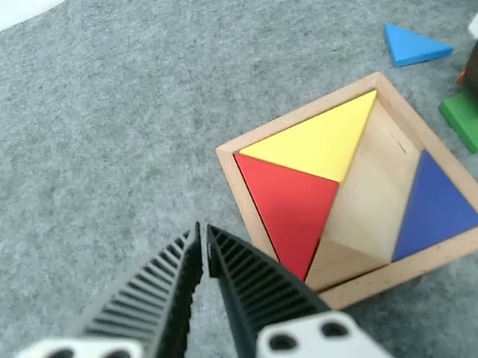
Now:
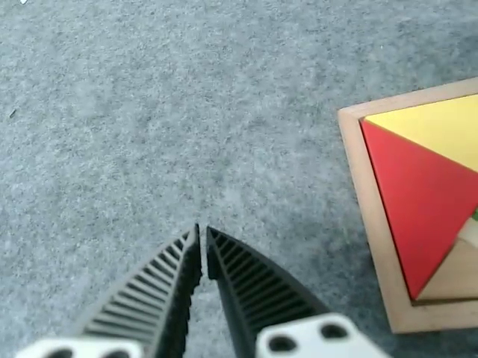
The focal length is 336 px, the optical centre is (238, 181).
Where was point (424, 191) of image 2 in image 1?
[291, 203]
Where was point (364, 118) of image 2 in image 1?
[237, 151]
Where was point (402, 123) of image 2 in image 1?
[268, 149]
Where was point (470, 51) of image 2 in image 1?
[309, 77]
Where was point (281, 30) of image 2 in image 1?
[160, 84]
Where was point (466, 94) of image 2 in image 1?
[311, 115]
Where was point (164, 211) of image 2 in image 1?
[81, 275]
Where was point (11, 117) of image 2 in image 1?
out of view
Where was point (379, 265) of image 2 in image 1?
hidden
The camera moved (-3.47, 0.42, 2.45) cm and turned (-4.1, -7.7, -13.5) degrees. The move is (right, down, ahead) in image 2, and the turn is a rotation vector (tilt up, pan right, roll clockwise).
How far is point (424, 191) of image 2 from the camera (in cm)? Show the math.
Same point in image 1: (291, 203)
Lens distortion: small
Without the rotation = (291, 203) rotated by (4.1, 7.7, 13.5) degrees = (334, 197)
Disparity in x = 334 - 424 = -90 px
Pixels from centre = 334 - 238 = 96 px
Depth = (focal length * move right - pixels from centre * move ahead) / disparity = (336 * (-3.47) - 96 * 2.45) / (-90) = (-1165.92 - 235.2) / (-90) = -1401.12 / (-90) = 15.6 cm
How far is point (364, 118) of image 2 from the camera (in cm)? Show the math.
Same point in image 1: (237, 151)
Lens distortion: small
Without the rotation = (237, 151) rotated by (4.1, 7.7, 13.5) degrees = (292, 132)
Disparity in x = 292 - 364 = -72 px
Pixels from centre = 292 - 238 = 54 px
Depth = (focal length * move right - pixels from centre * move ahead) / disparity = (336 * (-3.47) - 54 * 2.45) / (-72) = (-1165.92 - 132.3) / (-72) = -1298.22 / (-72) = 18.0 cm
